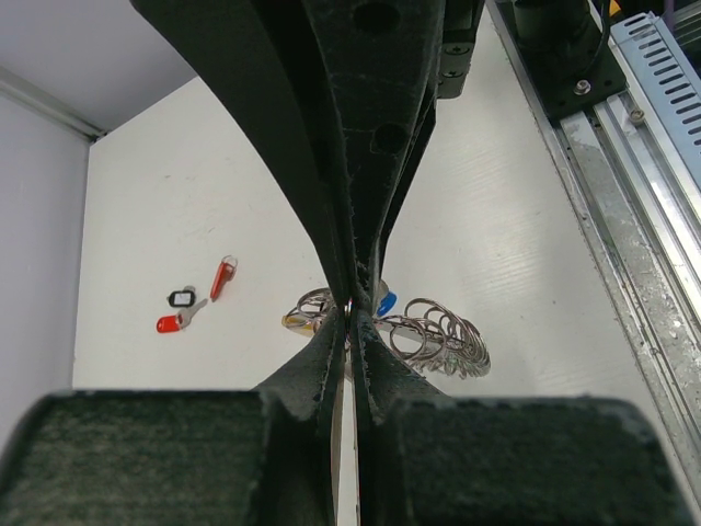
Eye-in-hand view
Depth to the spot at pixel [296, 285], please. 19.4 in
Depth to the spot at pixel [33, 133], please. 29.1 in
Depth to the spot at pixel [659, 277], please. 13.3 in
Depth to the spot at pixel [601, 283], please. 13.9 in
